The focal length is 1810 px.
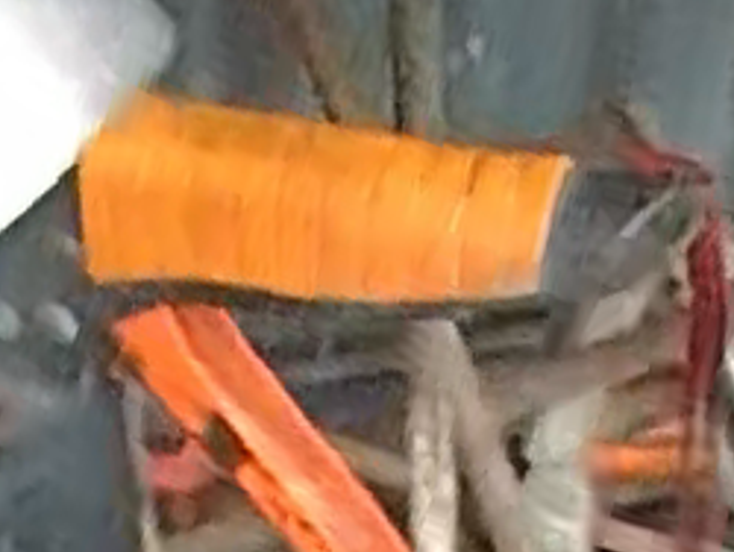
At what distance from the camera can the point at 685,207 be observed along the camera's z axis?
290 mm

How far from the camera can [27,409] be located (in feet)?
1.171

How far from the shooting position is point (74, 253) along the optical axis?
33.1cm

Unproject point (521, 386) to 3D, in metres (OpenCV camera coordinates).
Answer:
(0.053, 0.038, 0.635)

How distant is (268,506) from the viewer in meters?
0.359

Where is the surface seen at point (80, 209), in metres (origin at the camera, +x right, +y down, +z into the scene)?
(-0.052, -0.012, 0.324)

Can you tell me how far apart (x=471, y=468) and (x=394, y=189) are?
1.086 ft

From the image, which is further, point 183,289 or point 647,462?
point 647,462

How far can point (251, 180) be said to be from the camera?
31.0 cm

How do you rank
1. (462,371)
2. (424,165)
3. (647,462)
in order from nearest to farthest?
(424,165) < (462,371) < (647,462)

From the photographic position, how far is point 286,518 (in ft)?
1.184

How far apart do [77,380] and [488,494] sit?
29.5cm

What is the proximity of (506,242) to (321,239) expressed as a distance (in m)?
0.032

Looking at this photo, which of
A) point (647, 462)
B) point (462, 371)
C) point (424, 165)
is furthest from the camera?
point (647, 462)

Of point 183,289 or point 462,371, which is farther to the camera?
point 462,371

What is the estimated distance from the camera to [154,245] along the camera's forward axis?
0.320m

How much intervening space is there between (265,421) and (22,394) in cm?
4.9

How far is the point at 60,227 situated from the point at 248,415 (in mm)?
59

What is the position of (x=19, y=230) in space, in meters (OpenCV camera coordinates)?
(-0.065, -0.009, 0.333)

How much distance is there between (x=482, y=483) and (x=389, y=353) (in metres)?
0.098

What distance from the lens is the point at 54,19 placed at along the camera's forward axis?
0.319m

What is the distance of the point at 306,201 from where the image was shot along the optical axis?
307 millimetres
